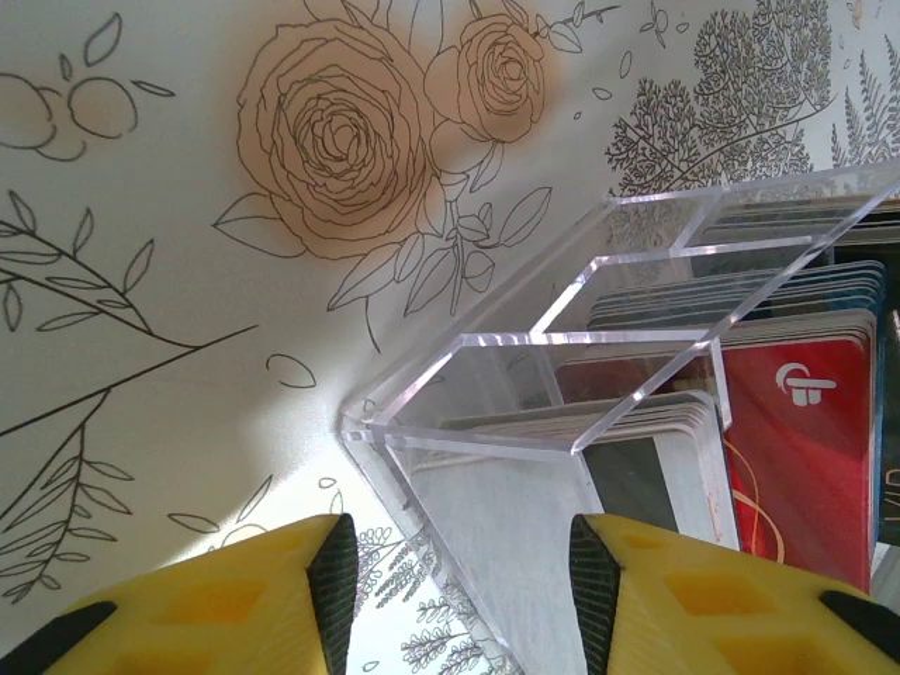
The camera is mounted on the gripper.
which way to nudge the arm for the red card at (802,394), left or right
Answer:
Right.
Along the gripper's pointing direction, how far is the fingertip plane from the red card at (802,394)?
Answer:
About 17 millimetres.
